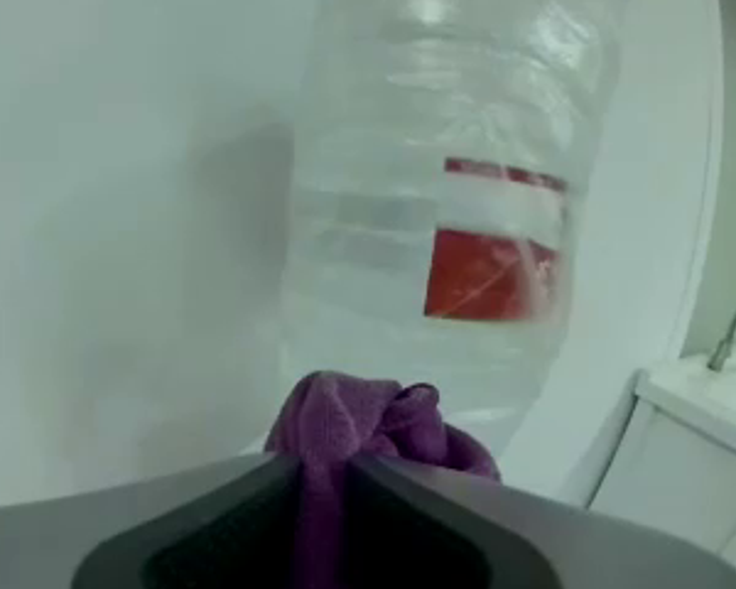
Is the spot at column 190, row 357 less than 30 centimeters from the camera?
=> no
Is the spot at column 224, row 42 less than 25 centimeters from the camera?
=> no
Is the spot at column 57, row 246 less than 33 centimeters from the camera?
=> no
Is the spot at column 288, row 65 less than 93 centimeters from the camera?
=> yes
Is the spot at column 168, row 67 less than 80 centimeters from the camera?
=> yes
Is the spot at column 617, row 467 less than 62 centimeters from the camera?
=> no
